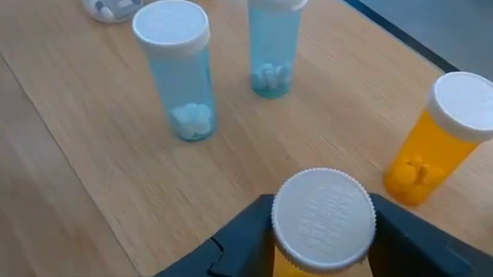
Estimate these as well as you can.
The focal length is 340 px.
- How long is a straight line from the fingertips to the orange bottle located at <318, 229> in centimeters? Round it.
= 3
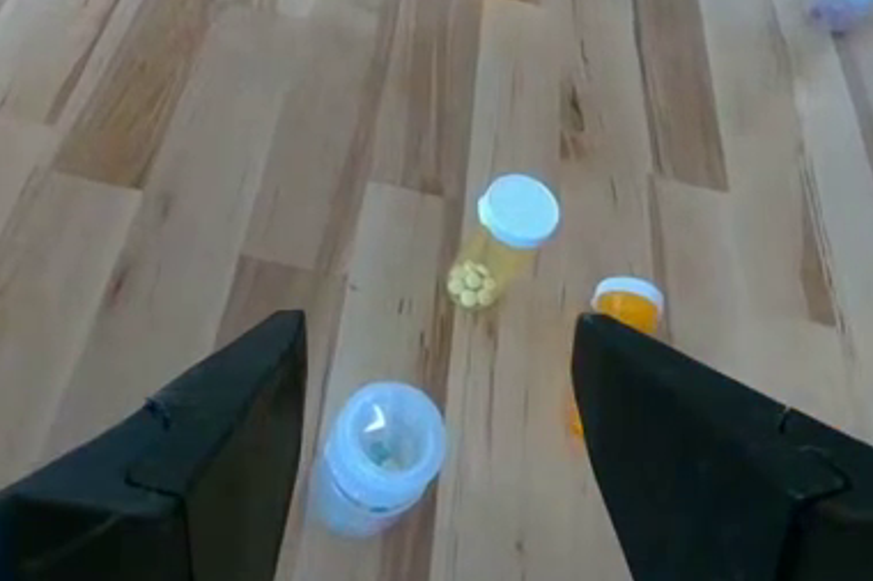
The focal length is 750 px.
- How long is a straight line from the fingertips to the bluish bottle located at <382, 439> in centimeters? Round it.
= 11
